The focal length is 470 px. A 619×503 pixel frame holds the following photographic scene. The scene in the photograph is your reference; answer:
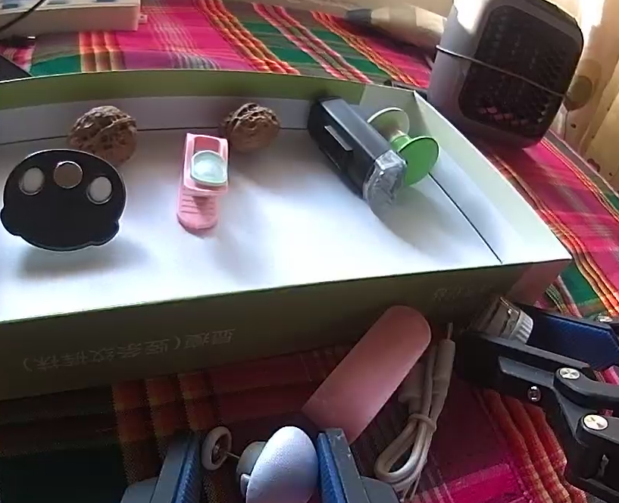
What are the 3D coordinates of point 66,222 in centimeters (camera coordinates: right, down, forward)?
(-8.4, -1.3, 14.8)

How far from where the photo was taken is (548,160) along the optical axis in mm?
395

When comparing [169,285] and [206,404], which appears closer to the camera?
[206,404]

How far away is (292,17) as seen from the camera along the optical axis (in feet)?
1.62

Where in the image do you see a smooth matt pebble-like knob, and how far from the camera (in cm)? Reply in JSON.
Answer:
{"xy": [279, 476], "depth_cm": 10.0}

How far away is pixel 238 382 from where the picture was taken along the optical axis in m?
0.14

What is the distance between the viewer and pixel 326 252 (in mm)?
195

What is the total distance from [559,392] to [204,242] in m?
0.14

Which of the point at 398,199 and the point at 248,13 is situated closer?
the point at 398,199

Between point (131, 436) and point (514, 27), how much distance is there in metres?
0.34

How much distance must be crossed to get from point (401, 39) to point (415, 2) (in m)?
0.16

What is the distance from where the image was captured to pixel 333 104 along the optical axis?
246 millimetres

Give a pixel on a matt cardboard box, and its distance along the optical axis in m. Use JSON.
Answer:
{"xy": [181, 331], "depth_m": 0.119}

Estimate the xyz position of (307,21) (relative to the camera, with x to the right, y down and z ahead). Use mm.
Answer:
(5, -267, 495)

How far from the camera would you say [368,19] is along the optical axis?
0.50 meters

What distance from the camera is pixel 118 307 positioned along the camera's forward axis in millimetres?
104

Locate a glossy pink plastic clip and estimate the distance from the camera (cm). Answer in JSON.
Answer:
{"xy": [200, 181], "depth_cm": 17.0}

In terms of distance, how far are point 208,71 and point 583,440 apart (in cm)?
21.8

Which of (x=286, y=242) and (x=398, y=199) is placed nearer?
(x=286, y=242)

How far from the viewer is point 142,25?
36.6 centimetres
